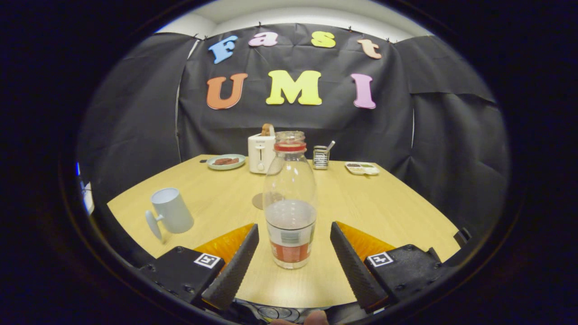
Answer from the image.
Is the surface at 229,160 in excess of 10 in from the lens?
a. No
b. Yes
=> b. Yes
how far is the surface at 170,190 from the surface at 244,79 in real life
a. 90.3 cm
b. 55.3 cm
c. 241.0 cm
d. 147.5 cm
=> a. 90.3 cm
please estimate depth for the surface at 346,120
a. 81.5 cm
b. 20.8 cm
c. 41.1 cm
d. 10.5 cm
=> a. 81.5 cm
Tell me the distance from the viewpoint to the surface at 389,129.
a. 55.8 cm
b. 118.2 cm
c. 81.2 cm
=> c. 81.2 cm
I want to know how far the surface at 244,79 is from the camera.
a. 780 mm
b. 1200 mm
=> a. 780 mm
